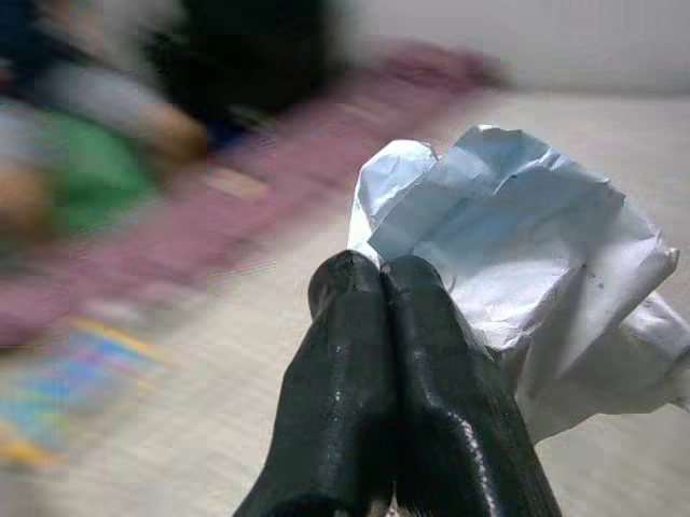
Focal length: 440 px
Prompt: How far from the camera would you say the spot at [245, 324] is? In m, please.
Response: 0.617 m.

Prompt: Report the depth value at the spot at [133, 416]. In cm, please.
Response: 52.3 cm.

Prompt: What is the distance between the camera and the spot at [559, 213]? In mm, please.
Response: 101 mm.

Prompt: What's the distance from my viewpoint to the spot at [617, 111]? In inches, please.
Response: 36.1 in.

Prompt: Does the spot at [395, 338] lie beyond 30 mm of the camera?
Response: Yes.

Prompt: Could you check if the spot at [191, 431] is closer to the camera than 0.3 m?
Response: No.

